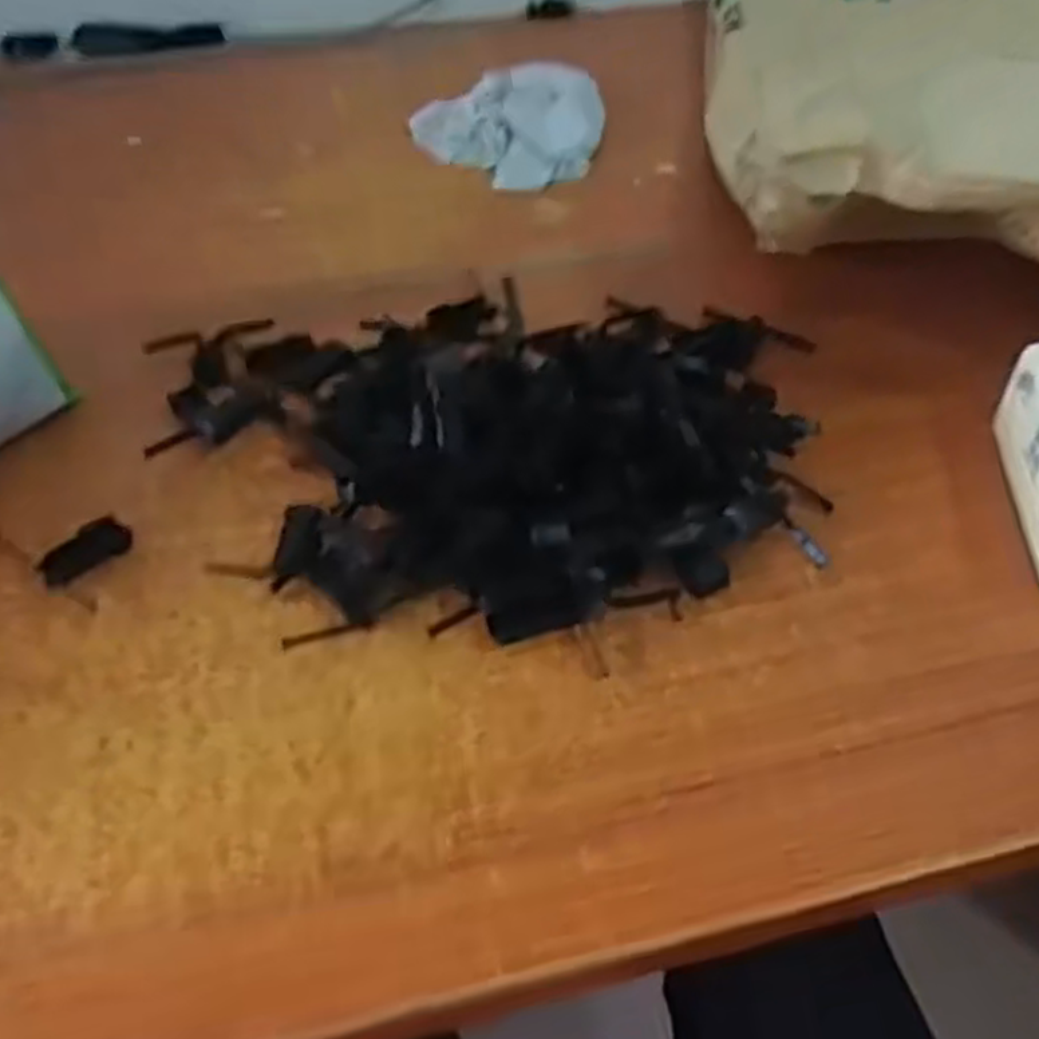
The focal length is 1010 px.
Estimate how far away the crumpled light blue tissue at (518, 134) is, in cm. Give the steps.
Edges: (415, 144), (603, 103)
True size: about 16.9 cm
Apparent size = sqrt((603 - 415)^2 + (144 - 103)^2) = 192 px
Distance from the camera = focal length * true size / apparent size = 1010 * 16.9 / 192 = 88.9 cm
